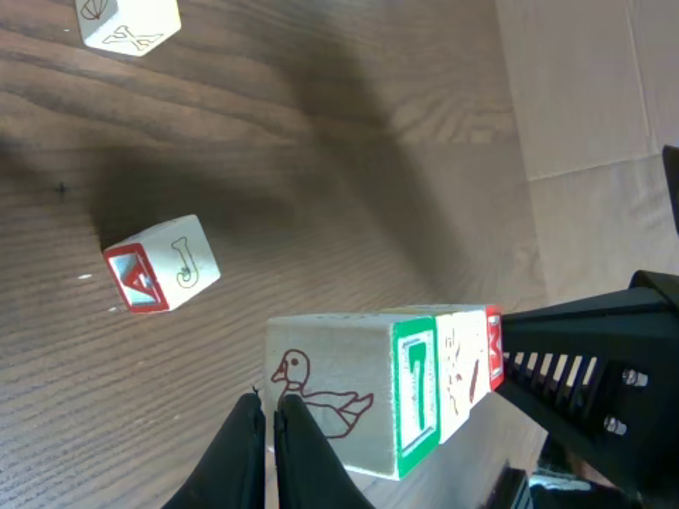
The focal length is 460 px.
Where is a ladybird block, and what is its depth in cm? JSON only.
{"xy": [125, 26], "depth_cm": 18.7}
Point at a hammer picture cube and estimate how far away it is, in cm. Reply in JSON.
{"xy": [163, 267], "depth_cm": 17.6}
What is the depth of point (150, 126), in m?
0.216
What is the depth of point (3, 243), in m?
0.162
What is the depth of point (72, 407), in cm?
17.5
